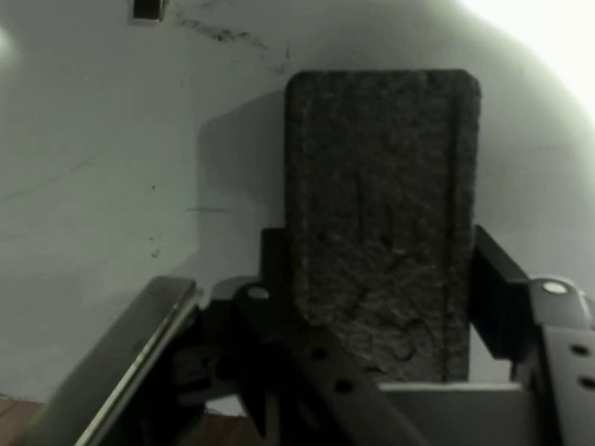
Find the distance between the point at (20,138) and the point at (479,199).
[A] 0.16 m
[B] 0.03 m
[C] 0.09 m
[D] 0.05 m
-> [A]
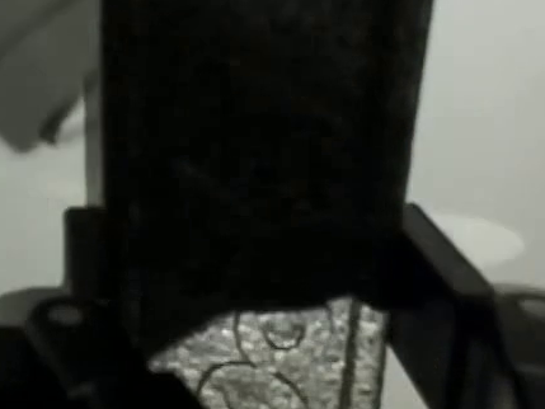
Find the distance between the point at (371,233) and the point at (428,234). No need to be exact.
-> 0.01 m
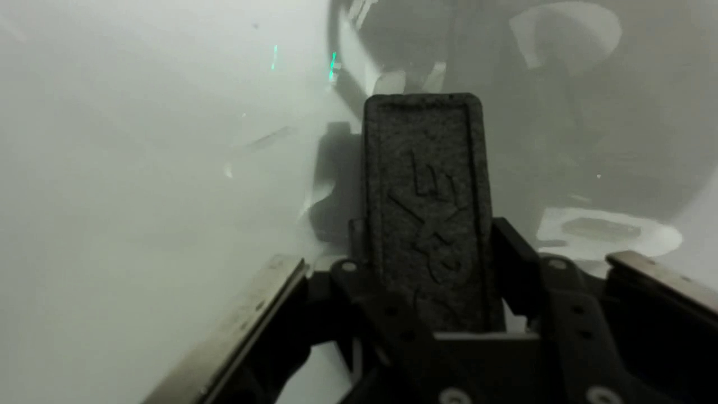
Find the distance between the point at (397,345) and the point at (445,159).
[A] 0.07 m
[B] 0.10 m
-> [B]
